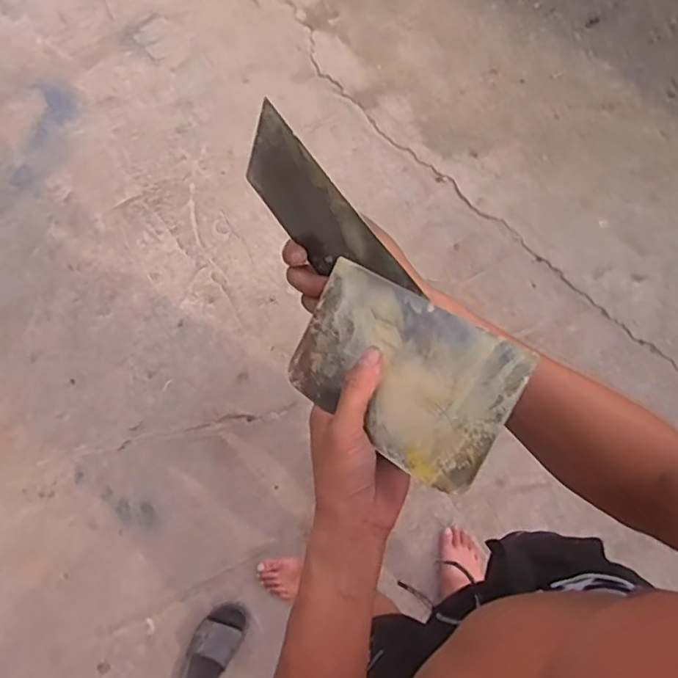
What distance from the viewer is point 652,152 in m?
1.844

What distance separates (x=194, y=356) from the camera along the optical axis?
1.586 meters

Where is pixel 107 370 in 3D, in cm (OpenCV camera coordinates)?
(-62.8, 8.5, 159.1)

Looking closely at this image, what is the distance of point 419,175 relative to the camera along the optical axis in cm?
184.5

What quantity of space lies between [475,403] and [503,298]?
1.398 metres

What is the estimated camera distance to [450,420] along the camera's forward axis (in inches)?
14.60

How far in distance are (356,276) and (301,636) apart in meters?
0.253

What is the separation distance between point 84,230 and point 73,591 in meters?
1.003

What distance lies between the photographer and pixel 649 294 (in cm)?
167.3

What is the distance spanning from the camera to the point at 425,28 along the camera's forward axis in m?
2.047

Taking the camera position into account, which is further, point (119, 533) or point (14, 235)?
point (14, 235)

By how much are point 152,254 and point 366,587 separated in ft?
4.842

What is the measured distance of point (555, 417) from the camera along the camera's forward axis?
456 mm

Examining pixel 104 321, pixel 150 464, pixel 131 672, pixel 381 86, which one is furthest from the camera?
pixel 381 86

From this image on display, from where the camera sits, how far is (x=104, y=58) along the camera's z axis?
78.75 inches

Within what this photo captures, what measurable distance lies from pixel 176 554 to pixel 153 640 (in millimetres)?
187

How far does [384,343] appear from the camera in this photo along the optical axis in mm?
410

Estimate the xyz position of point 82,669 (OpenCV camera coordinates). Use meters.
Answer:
(-0.583, 0.752, 1.334)

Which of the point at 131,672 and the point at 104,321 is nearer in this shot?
the point at 131,672

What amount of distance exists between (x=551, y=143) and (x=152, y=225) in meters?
1.271

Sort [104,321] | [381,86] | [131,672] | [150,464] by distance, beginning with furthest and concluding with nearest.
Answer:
[381,86]
[104,321]
[150,464]
[131,672]

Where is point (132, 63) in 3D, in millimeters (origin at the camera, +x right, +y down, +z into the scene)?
(-701, -935, 1991)

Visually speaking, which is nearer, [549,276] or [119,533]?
[119,533]
